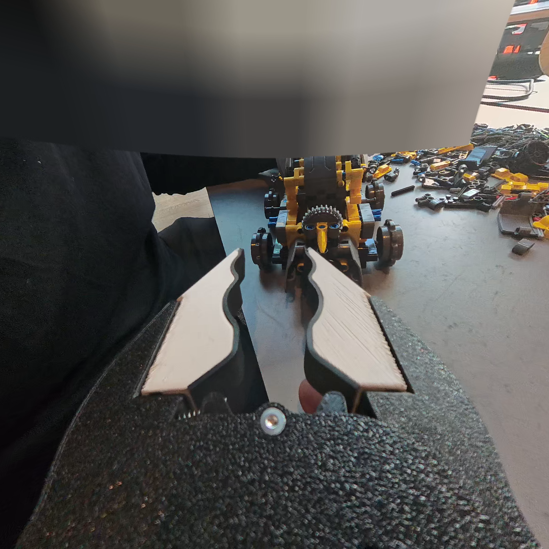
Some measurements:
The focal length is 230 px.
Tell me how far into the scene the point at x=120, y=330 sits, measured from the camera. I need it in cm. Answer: 23.0 cm.
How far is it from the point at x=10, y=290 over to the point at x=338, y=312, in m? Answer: 0.189 m.
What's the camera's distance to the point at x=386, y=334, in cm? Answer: 7.9 cm.
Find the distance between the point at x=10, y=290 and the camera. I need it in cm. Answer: 13.8 cm.
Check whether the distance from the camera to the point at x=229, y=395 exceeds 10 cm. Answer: Yes.
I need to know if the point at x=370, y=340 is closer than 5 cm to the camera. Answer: No.
